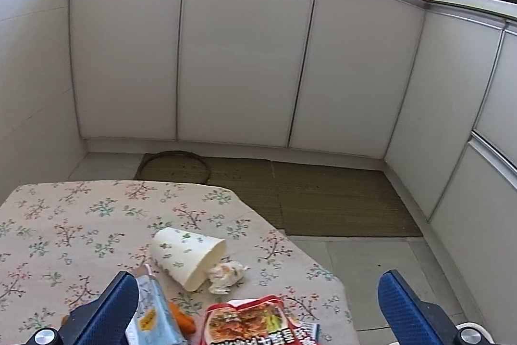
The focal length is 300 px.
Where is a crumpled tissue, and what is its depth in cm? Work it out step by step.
Position in the image: (227, 275)
Edges: (209, 290), (239, 262)
Size in pixels = √((239 - 209)² + (290 - 262)²) = 41 px
True size ≈ 5.3 cm
Distance from the camera = focal length · true size / size in pixels = 300 · 5.3 / 41 = 38.8 cm
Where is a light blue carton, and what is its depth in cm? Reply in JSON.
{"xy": [157, 328], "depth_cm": 24.0}
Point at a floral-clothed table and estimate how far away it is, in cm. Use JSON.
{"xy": [34, 235], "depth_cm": 36.3}
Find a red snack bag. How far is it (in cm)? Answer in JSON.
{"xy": [255, 340], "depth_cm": 25.2}
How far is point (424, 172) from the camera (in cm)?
84.5
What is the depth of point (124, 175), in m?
0.958
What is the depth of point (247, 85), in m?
0.915
